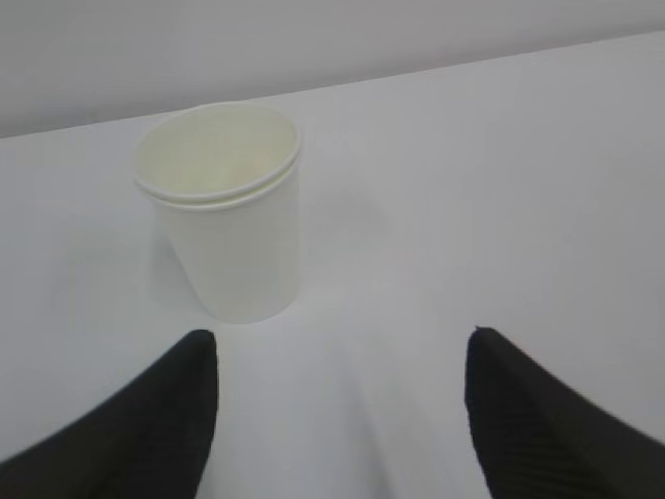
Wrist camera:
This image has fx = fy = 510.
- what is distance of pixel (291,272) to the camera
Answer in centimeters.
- 24.6 cm.
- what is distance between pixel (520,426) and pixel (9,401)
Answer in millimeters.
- 222 mm.
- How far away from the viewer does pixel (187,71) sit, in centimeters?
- 42.8 cm.
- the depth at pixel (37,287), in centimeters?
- 27.4 cm.
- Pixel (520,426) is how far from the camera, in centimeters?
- 8.6 cm.
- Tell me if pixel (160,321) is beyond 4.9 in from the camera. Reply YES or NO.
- YES.
